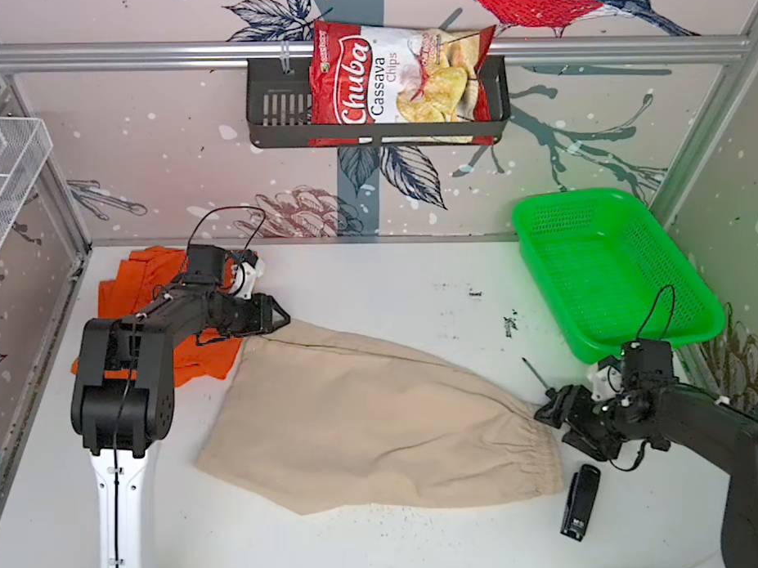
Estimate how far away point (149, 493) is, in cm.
65.9
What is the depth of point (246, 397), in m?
0.992
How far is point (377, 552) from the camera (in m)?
0.845
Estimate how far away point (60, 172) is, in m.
1.138
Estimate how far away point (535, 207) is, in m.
1.188
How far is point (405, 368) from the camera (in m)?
1.011
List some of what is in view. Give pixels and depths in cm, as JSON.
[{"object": "white wire mesh shelf", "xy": [1, 162], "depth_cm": 92.0}, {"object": "red cassava chips bag", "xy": [358, 73], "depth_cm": 88.9}]
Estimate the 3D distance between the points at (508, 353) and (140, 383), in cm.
67.6
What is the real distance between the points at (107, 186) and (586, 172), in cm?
94.3
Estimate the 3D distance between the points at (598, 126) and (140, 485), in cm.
96.9
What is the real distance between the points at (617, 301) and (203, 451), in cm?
80.2
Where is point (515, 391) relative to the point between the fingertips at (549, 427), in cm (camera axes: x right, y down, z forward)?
-4.0, -4.9, 4.7
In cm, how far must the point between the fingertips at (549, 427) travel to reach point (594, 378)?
10.5
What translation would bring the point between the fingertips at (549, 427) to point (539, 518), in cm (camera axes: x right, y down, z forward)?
-4.6, 11.4, -8.4
